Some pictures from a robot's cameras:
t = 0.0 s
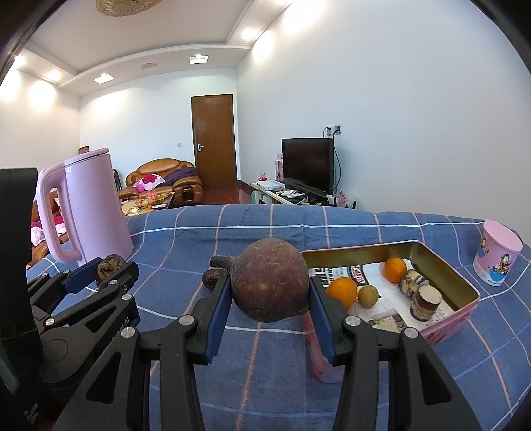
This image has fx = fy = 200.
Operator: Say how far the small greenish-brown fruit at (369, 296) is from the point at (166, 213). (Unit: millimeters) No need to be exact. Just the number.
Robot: 380
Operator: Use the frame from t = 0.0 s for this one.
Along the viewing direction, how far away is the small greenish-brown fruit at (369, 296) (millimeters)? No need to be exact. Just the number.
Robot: 202
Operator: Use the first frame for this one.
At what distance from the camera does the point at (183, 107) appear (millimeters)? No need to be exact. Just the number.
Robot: 3396
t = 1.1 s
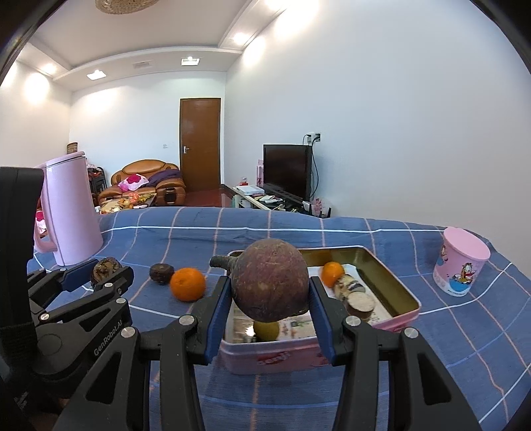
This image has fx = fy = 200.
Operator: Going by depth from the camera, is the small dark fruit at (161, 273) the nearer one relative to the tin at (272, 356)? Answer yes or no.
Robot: no
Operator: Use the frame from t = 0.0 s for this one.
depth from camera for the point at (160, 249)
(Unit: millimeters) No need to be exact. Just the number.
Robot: 342
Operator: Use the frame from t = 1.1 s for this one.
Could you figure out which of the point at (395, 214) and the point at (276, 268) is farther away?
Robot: point at (395, 214)
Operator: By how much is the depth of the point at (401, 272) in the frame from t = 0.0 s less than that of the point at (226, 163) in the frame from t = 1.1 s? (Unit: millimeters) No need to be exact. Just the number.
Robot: 3754
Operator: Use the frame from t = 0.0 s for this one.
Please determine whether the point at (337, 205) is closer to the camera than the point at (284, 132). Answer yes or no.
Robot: yes
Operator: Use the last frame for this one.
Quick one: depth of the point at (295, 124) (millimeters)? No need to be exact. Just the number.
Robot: 1758
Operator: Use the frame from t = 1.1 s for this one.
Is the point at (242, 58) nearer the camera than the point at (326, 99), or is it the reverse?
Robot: point at (326, 99)
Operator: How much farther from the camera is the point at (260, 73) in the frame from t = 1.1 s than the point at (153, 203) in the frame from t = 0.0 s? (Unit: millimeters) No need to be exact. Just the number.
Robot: 431
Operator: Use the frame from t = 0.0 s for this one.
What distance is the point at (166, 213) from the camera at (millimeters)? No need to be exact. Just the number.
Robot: 377
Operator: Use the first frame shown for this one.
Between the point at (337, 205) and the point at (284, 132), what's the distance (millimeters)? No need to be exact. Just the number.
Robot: 1342
